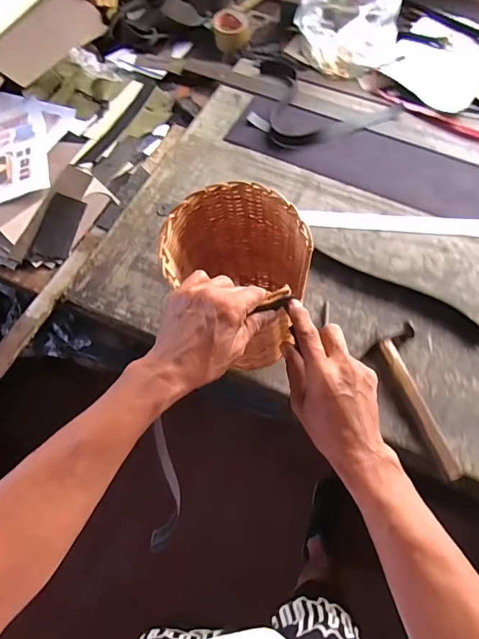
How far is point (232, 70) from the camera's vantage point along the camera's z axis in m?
1.084

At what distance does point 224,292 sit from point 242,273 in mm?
278

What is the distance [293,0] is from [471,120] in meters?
0.504

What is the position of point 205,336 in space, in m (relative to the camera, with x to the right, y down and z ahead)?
(-0.028, 0.015, 0.343)

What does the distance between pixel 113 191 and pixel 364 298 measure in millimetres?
555

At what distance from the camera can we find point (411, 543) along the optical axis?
0.309m

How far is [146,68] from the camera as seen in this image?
1085mm

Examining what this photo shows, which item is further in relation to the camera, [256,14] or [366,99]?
[256,14]

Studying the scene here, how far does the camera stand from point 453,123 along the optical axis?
92.3cm

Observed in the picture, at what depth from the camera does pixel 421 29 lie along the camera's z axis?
108.5 centimetres

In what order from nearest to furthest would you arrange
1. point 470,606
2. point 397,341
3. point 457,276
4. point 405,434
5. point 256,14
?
1. point 470,606
2. point 405,434
3. point 397,341
4. point 457,276
5. point 256,14

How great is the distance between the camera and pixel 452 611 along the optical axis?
288 mm

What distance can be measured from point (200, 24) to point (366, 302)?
92.6 cm

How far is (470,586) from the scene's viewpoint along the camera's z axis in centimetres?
29.5

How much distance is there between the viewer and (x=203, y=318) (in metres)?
0.346

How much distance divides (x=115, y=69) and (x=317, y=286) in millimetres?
787

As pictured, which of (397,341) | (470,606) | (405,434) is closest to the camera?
(470,606)

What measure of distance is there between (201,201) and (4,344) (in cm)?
49.4

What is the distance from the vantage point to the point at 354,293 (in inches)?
29.02

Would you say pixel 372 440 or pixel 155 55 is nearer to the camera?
pixel 372 440

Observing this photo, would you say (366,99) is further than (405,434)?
Yes

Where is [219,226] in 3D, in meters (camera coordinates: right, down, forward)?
(-0.024, -0.112, 0.512)

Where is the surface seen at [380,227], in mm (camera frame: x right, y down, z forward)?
(275, -178, 801)
